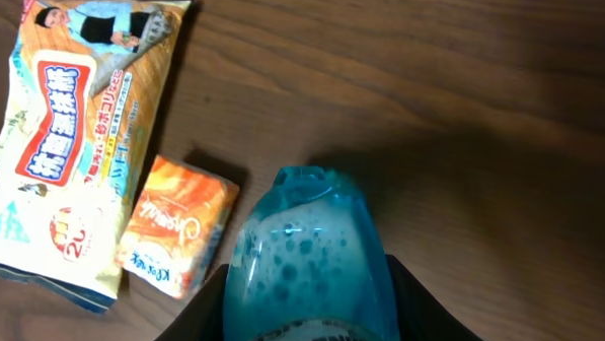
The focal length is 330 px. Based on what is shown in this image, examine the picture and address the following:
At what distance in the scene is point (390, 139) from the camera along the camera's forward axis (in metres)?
0.20

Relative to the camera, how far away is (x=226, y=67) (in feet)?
0.75

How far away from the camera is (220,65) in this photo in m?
0.23

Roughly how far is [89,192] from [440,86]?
0.737ft

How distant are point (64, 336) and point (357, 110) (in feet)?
0.85

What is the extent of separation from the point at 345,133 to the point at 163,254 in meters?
0.13

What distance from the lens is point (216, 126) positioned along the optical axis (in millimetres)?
223

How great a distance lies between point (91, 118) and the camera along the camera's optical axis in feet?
0.68

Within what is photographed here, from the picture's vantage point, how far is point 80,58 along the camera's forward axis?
0.696 feet

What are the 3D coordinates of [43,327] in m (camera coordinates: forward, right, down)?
(0.239, -0.191, 0.116)

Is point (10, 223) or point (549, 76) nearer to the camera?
point (549, 76)

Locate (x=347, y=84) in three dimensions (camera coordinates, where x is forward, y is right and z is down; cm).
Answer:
(20.5, 2.8, -5.3)

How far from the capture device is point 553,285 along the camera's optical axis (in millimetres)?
166

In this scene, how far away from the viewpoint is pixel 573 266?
0.17 m

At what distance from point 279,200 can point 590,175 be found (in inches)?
6.85

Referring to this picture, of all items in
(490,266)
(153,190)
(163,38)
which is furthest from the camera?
(163,38)

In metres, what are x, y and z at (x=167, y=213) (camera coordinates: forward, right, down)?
(0.192, -0.079, 0.025)

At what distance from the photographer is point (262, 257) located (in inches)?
3.03

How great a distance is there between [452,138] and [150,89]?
7.70 inches

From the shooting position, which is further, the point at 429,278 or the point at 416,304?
the point at 429,278

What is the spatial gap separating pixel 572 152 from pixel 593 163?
11 mm

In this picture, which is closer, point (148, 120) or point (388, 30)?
point (388, 30)

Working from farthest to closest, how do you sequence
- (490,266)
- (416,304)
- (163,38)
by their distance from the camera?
(163,38)
(490,266)
(416,304)
